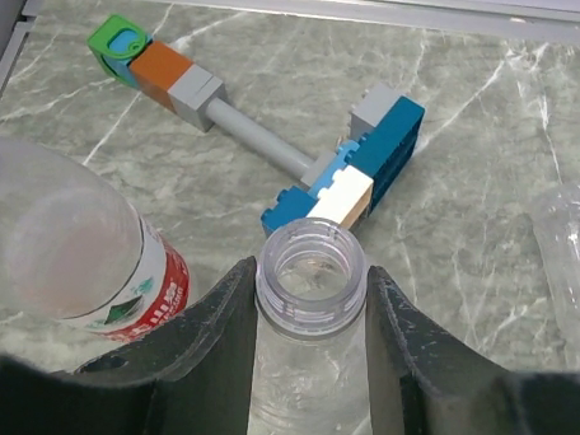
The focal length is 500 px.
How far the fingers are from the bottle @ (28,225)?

10.3 cm

